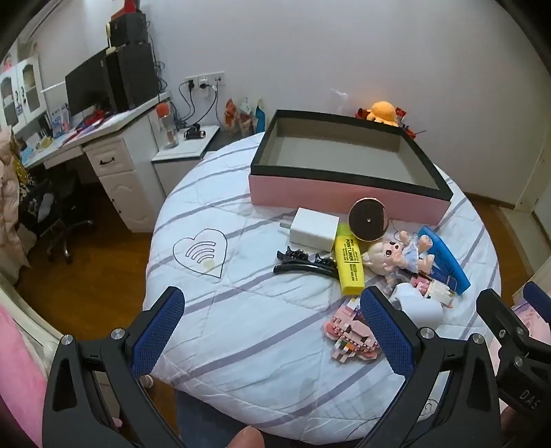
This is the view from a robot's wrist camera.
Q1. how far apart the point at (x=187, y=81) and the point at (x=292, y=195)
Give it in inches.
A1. 47.9

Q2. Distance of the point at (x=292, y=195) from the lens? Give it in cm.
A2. 26.2

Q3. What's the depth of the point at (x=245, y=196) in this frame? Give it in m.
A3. 0.292

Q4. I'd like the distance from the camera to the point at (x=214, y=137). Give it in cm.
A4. 113.2

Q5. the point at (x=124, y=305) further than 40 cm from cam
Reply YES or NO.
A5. YES.

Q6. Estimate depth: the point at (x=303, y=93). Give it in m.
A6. 1.031

